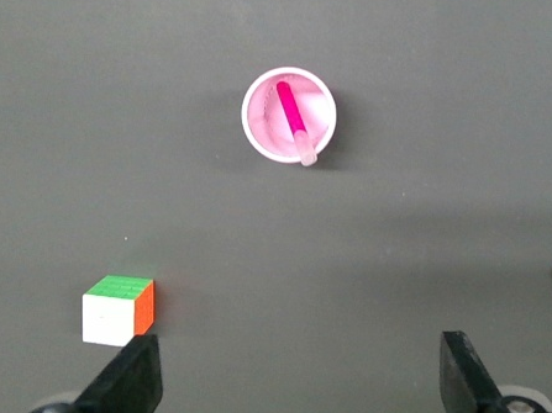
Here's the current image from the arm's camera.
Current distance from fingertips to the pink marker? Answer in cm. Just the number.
31.4
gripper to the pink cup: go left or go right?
left
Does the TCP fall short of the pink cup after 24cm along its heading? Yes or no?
Yes.
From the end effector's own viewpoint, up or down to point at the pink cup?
up
